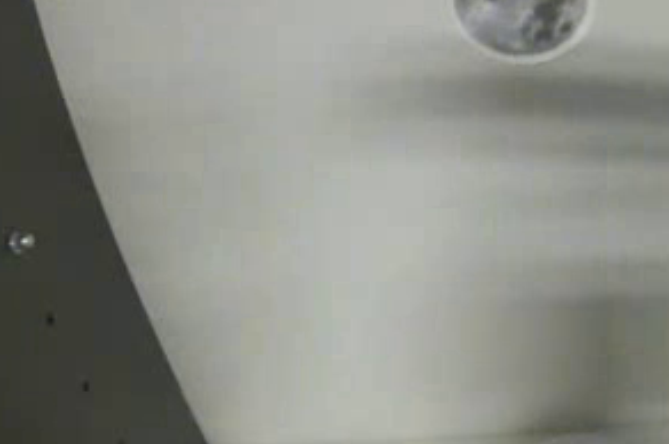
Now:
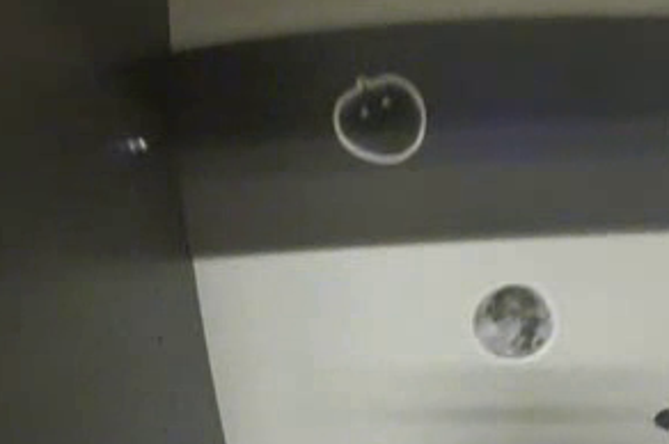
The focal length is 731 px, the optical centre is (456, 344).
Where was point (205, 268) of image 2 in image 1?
out of view
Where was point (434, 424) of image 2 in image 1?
[409, 172]
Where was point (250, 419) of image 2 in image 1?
[144, 190]
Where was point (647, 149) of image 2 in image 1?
out of view
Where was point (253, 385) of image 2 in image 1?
[138, 138]
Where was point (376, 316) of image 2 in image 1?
[301, 8]
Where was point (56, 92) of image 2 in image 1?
out of view
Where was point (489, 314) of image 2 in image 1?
out of view
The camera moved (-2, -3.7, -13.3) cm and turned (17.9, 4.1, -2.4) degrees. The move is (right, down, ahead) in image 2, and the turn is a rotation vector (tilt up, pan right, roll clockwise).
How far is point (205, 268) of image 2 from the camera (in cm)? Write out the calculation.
Same point in image 1: out of view, so can't triangulate
Depth by eye: about 34.7 cm
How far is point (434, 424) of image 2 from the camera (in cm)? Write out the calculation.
Same point in image 1: (409, 172)
Lens distortion: too large to triangulate
Depth by eye: about 37.8 cm
